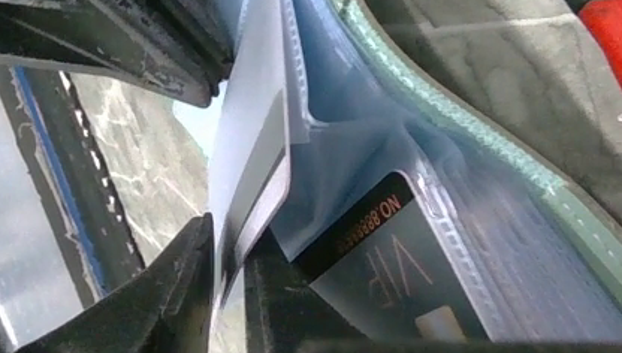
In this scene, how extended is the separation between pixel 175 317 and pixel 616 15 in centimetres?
6.8

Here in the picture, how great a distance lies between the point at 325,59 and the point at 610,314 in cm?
6.7

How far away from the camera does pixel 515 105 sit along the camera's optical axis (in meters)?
0.113

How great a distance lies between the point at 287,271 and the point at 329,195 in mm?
32

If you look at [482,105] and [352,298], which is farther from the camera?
[352,298]

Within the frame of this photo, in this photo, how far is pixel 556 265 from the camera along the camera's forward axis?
0.109 metres

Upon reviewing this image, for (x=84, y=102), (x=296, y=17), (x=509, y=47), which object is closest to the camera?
(x=509, y=47)

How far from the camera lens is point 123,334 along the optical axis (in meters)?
0.080

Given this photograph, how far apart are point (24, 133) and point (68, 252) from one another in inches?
2.83

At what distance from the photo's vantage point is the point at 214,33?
153mm

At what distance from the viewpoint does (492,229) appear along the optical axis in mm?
117

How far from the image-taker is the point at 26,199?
16.24 inches

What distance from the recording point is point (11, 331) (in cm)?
68.9

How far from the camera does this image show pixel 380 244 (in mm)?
135

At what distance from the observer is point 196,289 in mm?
109

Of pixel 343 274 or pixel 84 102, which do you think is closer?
pixel 343 274

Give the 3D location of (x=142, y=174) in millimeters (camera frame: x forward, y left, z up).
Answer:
(252, 67, 1)

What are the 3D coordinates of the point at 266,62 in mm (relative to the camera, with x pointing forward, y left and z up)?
(132, 9, 23)

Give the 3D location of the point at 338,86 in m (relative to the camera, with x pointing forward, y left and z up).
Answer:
(0.130, -0.005, 0.018)

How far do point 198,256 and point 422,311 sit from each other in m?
0.047

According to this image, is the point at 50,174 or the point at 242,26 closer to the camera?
the point at 242,26

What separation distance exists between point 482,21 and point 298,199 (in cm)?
5.0

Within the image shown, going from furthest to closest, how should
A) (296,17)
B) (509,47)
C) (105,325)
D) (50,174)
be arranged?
1. (50,174)
2. (296,17)
3. (509,47)
4. (105,325)
